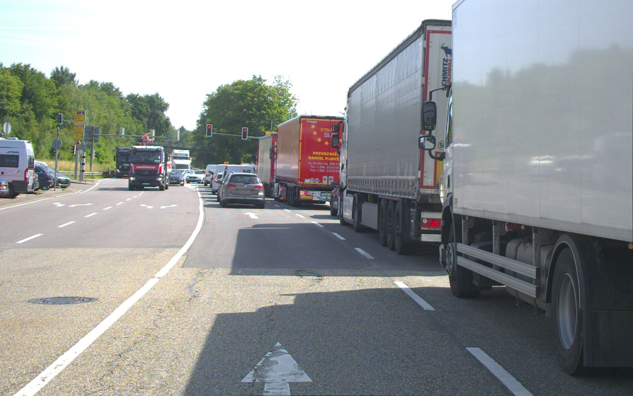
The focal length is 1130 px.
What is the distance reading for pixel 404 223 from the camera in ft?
72.6

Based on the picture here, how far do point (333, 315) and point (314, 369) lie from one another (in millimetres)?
3329

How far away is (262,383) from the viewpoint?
8310 mm

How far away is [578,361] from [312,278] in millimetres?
8359

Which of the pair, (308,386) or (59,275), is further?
(59,275)

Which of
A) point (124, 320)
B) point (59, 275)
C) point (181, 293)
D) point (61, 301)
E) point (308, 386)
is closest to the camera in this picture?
point (308, 386)

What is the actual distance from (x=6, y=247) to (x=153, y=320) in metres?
12.1

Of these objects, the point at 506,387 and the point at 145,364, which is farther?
the point at 145,364

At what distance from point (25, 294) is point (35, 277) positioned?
7.05 ft

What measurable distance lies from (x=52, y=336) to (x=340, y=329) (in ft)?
9.17

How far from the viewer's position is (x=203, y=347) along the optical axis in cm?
991

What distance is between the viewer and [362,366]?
9.14 meters

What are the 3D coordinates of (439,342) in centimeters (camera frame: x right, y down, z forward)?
(116, 137, 1049)

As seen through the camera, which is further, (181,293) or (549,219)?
(181,293)

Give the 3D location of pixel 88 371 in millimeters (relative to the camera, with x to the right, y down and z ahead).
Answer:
(-1750, 1363, 8764)

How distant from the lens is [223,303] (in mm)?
13209

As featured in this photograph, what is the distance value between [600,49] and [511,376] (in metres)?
2.63

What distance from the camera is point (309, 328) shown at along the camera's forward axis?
11.3m

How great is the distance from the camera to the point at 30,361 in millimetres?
9124

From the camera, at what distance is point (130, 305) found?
1277cm

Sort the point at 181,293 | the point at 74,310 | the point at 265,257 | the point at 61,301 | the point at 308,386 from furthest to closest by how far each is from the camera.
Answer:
the point at 265,257
the point at 181,293
the point at 61,301
the point at 74,310
the point at 308,386

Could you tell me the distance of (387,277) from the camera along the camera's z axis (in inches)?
671

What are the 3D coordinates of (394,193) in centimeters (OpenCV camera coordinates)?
(163, -2, 2315)
